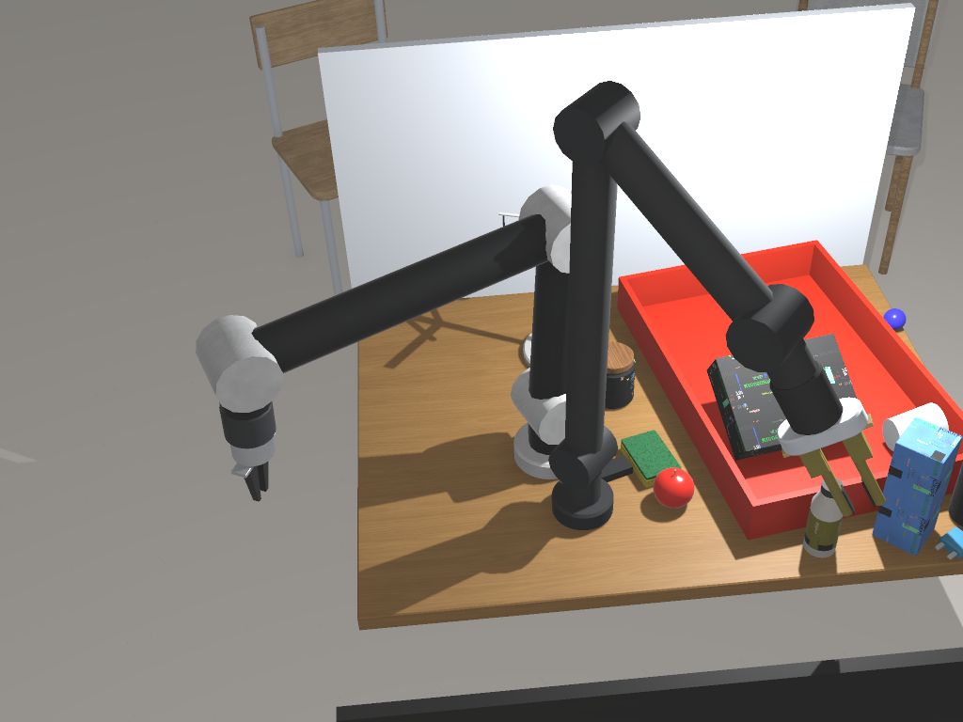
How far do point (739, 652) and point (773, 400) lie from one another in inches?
39.59

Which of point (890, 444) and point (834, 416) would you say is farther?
point (890, 444)

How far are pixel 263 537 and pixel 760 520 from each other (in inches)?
62.86

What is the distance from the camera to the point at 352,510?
3.04m

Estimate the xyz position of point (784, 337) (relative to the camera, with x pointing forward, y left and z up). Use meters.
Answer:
(1.300, -0.339, 0.026)

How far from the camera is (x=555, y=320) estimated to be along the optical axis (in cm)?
169.9

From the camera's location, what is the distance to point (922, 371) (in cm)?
192.3

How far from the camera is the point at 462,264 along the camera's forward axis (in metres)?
1.57

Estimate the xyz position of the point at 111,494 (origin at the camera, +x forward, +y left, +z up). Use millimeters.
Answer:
(3125, 995, -358)

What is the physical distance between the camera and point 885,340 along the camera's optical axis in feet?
6.63

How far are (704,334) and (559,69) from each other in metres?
0.55

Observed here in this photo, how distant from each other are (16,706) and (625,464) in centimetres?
161.2

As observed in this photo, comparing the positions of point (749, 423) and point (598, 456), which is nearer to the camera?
point (598, 456)

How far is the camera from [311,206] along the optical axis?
418.1 centimetres

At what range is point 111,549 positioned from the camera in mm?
2974

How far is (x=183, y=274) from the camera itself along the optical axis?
12.773 ft

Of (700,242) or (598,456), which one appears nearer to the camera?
(700,242)
